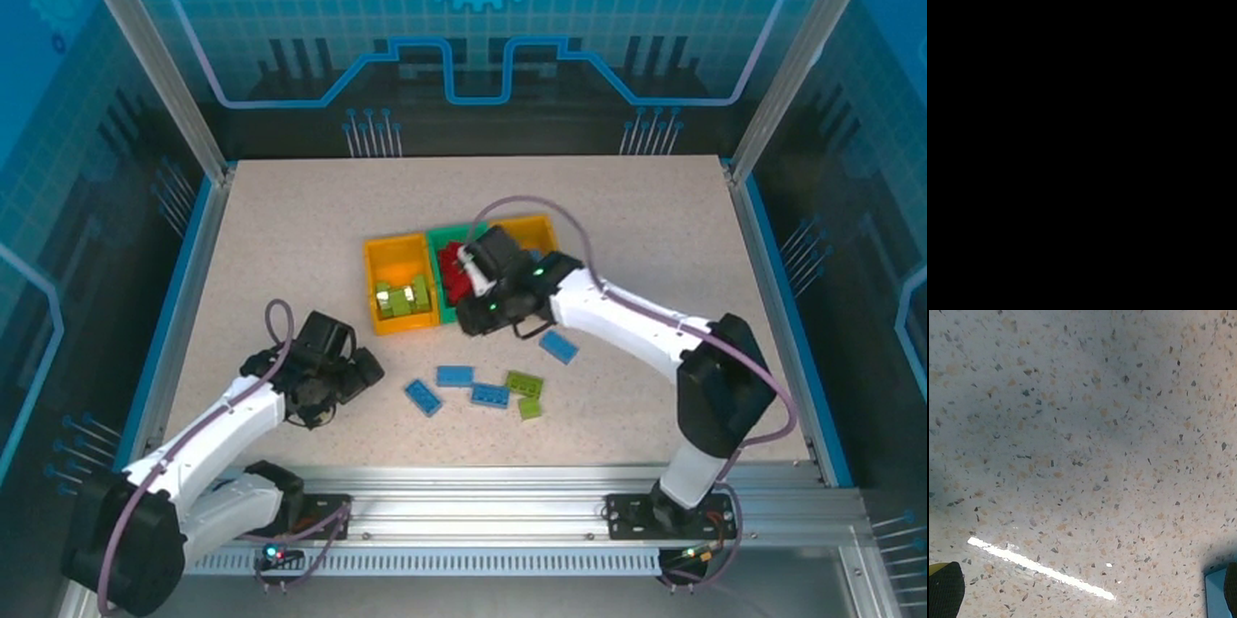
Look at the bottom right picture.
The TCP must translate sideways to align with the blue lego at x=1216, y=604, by 7.4cm right.
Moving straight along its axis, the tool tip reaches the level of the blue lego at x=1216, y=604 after 4.3cm.
